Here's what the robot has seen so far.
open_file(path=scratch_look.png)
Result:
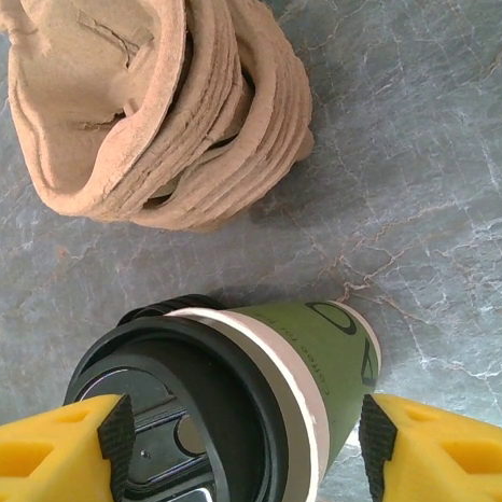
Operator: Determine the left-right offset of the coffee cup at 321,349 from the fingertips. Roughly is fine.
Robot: Right 29 mm.
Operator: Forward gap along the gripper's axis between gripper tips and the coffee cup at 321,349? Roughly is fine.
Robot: Approximately 63 mm.
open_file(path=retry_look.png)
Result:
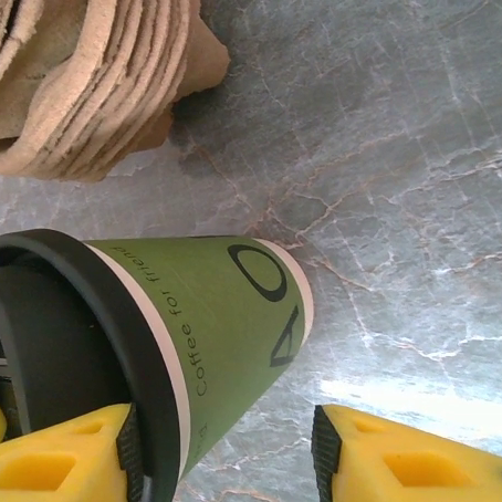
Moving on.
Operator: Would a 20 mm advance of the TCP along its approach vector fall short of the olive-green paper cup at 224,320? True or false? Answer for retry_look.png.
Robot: True.
